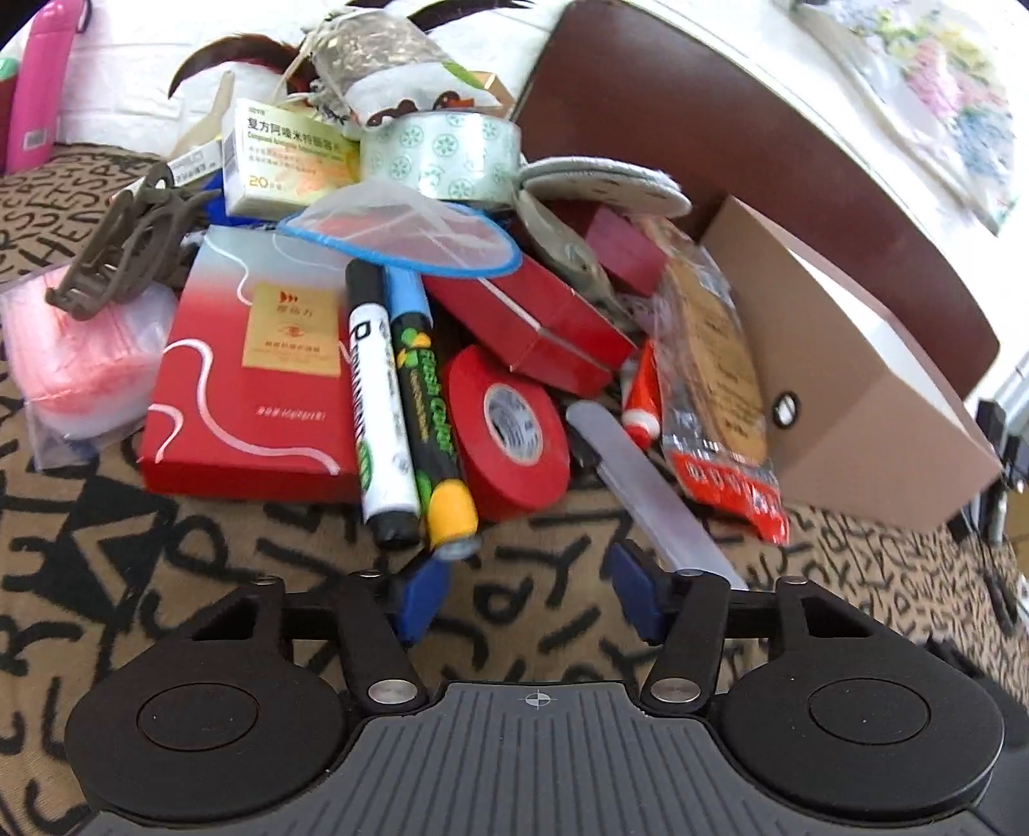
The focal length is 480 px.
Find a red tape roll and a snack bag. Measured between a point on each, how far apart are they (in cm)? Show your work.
Red tape roll: at (509, 431), depth: about 19.7 cm
Snack bag: at (712, 413), depth: about 25.6 cm
Difference in the image plane: about 11.1 cm
Depth difference = 25.6 - 19.7 = 5.9 cm
Distance = sqrt(difference in the image plane^2 + depth difference^2) = sqrt(11.1^2 + 5.9^2) = 12.6 cm
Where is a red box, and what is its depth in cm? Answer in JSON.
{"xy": [230, 431], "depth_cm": 12.9}
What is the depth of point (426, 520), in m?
0.138
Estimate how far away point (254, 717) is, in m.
0.049
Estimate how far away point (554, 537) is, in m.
0.202
